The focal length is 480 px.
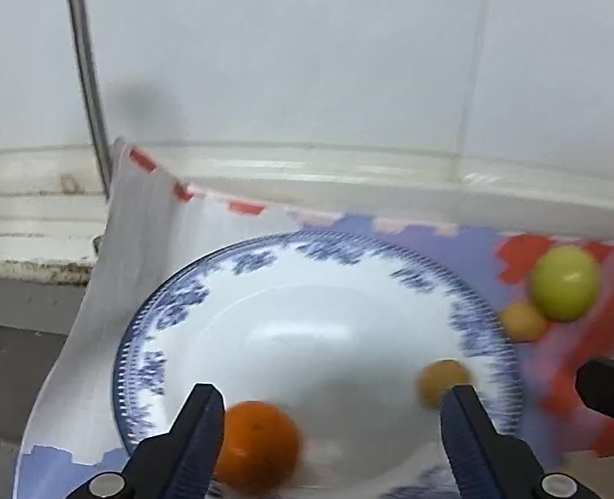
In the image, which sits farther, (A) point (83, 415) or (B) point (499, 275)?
(B) point (499, 275)

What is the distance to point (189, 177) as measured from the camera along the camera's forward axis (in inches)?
13.60

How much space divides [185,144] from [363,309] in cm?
18.1

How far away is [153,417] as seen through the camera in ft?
0.701

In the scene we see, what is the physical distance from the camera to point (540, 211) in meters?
0.336

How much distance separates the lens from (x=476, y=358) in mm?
248

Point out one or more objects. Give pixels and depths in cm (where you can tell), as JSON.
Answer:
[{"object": "small yellow-brown fruit", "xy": [443, 383]}, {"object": "blue-and-white plate", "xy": [323, 267], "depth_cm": 31.3}, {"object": "orange", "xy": [257, 446], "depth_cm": 17.8}, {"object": "green fruit", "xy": [564, 282], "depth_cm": 26.7}]

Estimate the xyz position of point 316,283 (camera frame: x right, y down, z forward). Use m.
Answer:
(0.006, 0.022, 0.304)

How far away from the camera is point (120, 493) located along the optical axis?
0.071m

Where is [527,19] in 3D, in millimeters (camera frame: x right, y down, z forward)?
(143, -155, 264)

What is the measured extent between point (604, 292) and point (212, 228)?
29.2 cm

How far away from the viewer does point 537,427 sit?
0.219 meters

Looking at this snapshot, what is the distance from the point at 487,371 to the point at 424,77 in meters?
0.194

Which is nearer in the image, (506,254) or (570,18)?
(570,18)

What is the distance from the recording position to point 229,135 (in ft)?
1.110

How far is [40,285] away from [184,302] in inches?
5.55

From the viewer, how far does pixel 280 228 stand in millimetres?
334

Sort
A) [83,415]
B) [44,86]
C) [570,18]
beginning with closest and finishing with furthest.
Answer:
1. [83,415]
2. [570,18]
3. [44,86]
